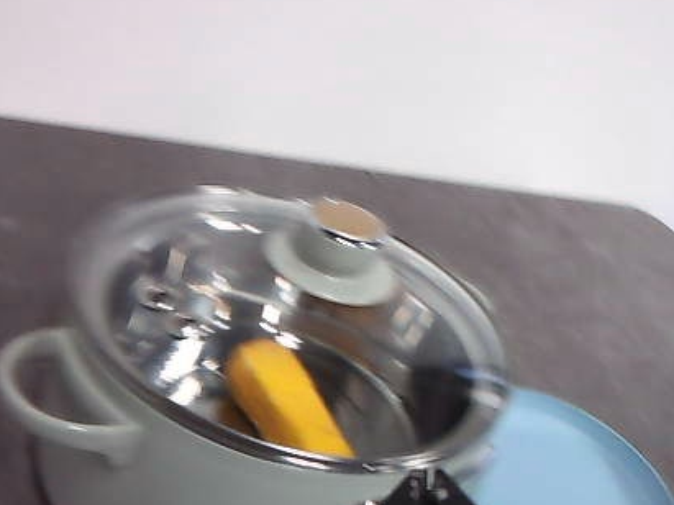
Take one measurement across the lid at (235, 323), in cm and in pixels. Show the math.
Physical size ≈ 23.6 cm
Edge pixels: (76, 307), (501, 351)
Apparent size = √((501 - 76)² + (351 - 307)²) = 427 px
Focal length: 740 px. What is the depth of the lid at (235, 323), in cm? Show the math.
Depth = focal length × physical size / apparent size = 740 × 23.6 / 427 = 40.9 cm
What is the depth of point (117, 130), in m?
0.801
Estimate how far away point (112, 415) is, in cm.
31.6
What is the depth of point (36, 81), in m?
0.734
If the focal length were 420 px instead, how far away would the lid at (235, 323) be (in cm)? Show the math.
Depth = focal length × physical size / apparent size = 420 × 23.6 / 427 = 23.2 cm
